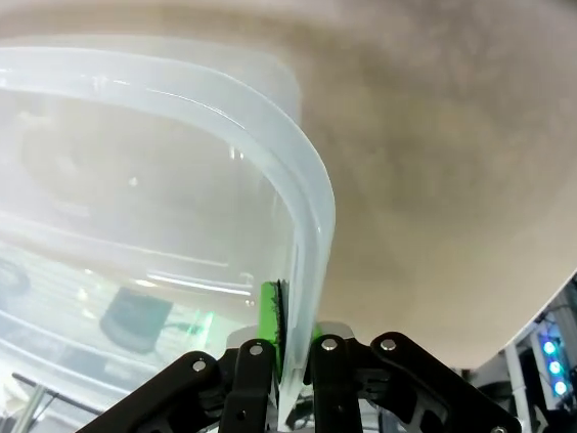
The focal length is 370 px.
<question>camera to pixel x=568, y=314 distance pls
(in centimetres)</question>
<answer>104.6 centimetres.</answer>
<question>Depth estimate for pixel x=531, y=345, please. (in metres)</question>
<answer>1.558 metres.</answer>
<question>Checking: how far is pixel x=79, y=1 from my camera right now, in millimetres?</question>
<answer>149 millimetres.</answer>
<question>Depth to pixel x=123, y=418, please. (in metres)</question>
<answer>0.079 metres.</answer>
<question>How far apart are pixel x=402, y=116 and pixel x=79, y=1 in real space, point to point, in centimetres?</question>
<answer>17.8 centimetres.</answer>
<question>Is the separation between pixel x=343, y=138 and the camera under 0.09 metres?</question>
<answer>No.</answer>
